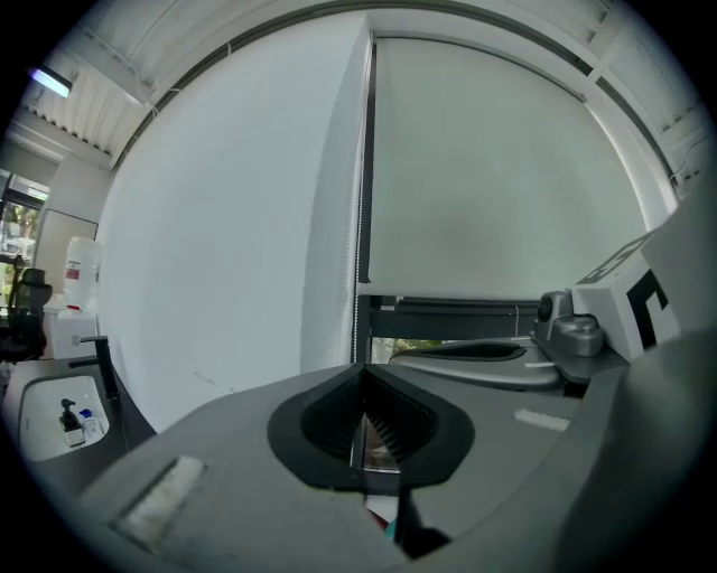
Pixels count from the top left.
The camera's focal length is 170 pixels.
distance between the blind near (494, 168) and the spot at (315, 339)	50.2 cm
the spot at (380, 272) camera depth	30.2 cm
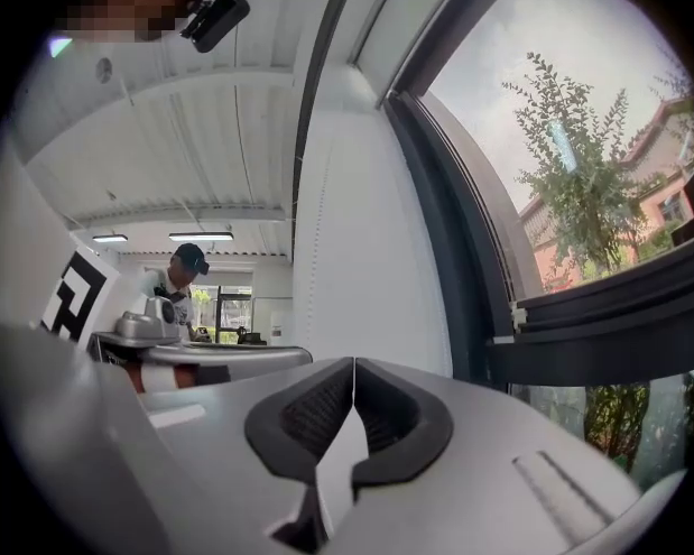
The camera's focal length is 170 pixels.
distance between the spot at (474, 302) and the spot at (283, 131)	201.5 cm
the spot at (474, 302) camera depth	22.5 cm
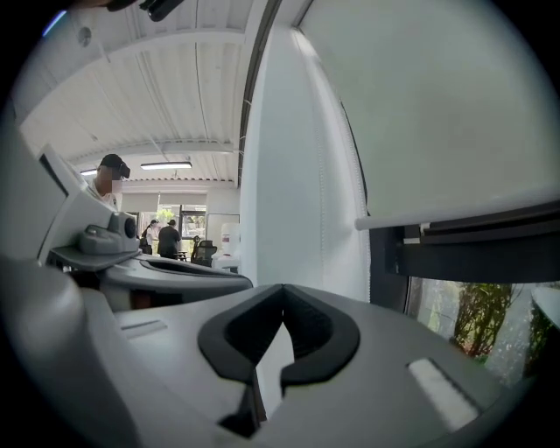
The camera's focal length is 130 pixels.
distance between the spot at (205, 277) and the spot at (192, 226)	458.6 cm
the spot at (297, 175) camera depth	20.2 cm
